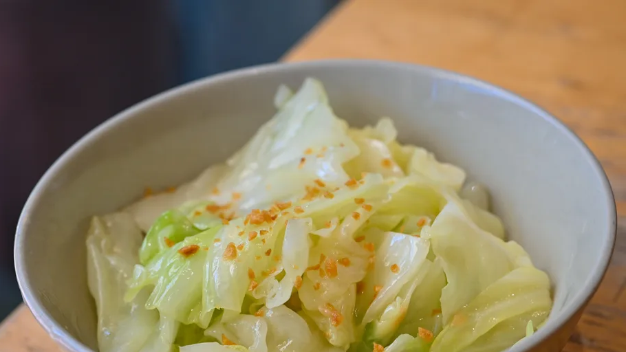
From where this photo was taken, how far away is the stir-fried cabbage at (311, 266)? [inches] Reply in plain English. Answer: In camera coordinates, the stir-fried cabbage at (311, 266) has a depth of 12.2 inches.
